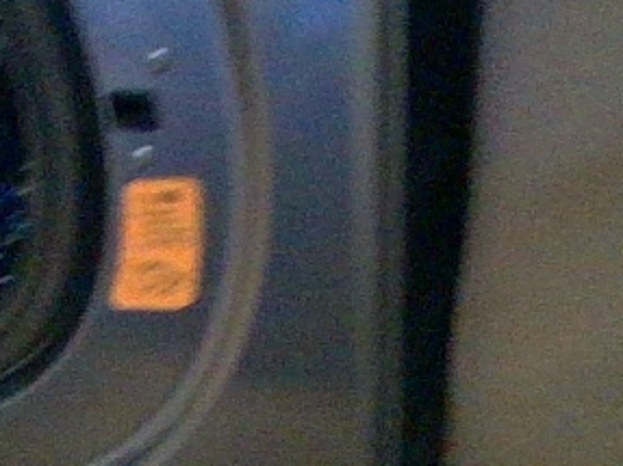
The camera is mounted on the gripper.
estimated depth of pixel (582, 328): 13 in
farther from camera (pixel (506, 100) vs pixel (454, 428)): Pixel (454, 428)
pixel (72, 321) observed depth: 15 in
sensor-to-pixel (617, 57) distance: 11 in
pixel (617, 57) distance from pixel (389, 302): 5 in
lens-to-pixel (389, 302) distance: 13 in
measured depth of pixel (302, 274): 13 in
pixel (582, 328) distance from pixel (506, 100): 4 in
